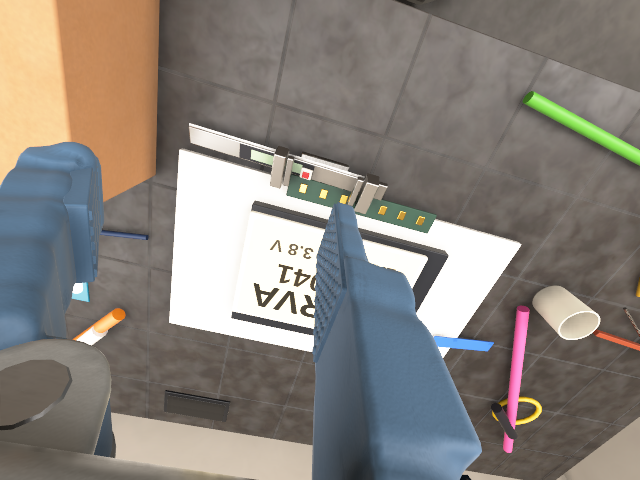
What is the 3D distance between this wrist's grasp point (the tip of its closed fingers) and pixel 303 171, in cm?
32.0

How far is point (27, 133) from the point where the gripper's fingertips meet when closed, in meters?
0.345

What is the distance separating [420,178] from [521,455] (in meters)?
0.975

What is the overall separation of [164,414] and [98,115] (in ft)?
2.649

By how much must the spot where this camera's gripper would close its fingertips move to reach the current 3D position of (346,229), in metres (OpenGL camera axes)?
(0.008, -0.001, 0.033)

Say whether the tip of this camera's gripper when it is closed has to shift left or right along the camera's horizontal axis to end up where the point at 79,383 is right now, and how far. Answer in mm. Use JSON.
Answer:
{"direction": "left", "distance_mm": 38}

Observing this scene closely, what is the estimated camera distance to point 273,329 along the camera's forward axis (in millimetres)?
635

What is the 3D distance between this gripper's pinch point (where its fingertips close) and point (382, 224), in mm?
388

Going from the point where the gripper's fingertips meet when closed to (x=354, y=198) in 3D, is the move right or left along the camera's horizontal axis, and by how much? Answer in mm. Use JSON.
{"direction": "right", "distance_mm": 53}

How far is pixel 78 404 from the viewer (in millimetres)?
41

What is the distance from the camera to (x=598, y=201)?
51.0 centimetres

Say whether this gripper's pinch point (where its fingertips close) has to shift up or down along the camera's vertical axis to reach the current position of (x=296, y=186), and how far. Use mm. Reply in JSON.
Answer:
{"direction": "up", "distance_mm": 83}

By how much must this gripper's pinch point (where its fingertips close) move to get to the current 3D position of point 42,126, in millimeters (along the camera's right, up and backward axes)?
(-278, 108, -143)

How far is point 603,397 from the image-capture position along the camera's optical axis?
0.761 m

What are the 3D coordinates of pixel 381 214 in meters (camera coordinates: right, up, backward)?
(0.106, 0.044, -0.497)

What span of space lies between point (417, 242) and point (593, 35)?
115.4 cm

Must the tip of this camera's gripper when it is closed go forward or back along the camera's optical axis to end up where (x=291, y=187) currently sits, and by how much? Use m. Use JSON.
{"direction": "forward", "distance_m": 0.334}

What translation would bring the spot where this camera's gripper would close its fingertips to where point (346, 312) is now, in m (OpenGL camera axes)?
(0.005, -0.024, 0.071)

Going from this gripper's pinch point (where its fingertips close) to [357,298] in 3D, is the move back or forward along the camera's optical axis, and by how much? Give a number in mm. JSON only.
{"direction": "back", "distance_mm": 71}

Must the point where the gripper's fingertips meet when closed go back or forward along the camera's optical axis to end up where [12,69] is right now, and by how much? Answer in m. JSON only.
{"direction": "forward", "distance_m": 0.121}
